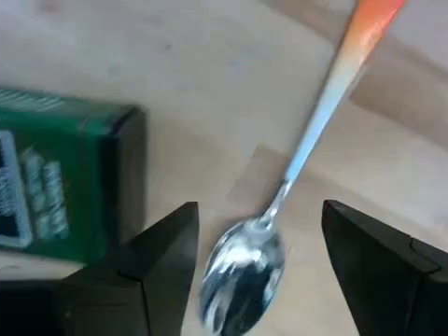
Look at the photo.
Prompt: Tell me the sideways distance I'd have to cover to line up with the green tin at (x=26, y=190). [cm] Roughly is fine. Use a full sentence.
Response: To be in line with the green tin at (x=26, y=190), the fingertips should slide 8 cm to the left.

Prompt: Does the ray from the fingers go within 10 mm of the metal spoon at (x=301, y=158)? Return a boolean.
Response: false

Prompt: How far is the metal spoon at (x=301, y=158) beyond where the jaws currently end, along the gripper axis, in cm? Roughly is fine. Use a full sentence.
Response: Moving straight along its axis, the tool tip reaches the level of the metal spoon at (x=301, y=158) after 2 cm.

